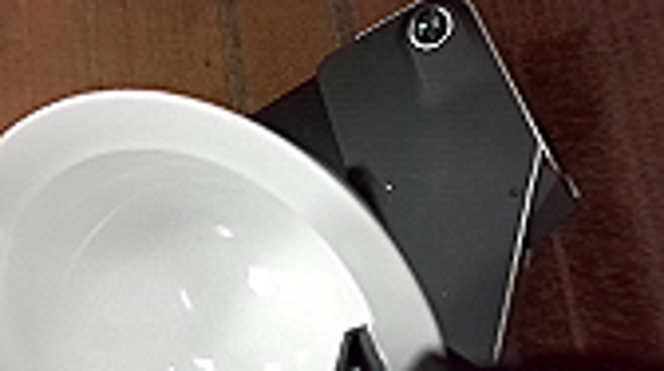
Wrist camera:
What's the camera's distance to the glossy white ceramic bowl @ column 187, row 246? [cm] 15.0
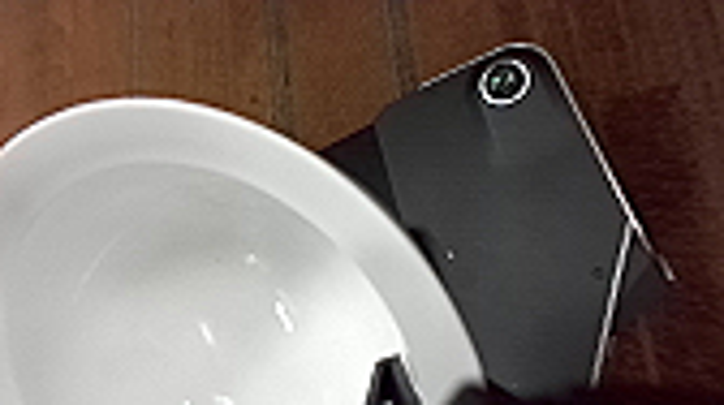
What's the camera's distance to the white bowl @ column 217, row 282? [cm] 15.5
